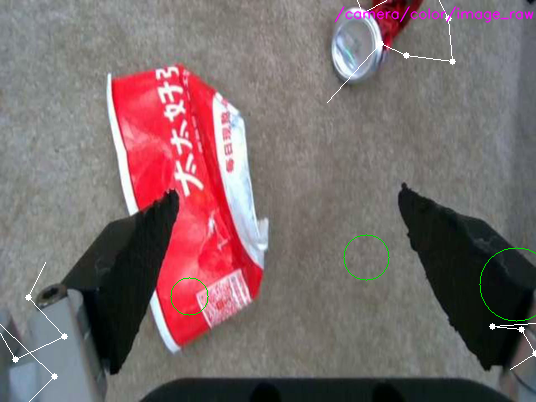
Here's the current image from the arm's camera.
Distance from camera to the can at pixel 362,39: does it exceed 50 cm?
No.

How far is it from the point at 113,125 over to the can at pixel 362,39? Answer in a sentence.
It comes to 22.0 cm.

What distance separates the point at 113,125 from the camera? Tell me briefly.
19.0 cm from the camera.

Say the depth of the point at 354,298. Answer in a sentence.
It's 26.6 cm away.

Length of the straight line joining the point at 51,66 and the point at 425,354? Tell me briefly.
Approximately 39.4 cm.

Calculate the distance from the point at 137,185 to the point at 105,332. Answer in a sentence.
I get 13.2 cm.

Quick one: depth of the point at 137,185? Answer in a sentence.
The point at 137,185 sits about 18.9 cm away.

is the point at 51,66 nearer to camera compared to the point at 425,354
Yes.

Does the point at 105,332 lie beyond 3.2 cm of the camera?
Yes.

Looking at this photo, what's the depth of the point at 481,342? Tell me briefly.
Roughly 8.2 cm.

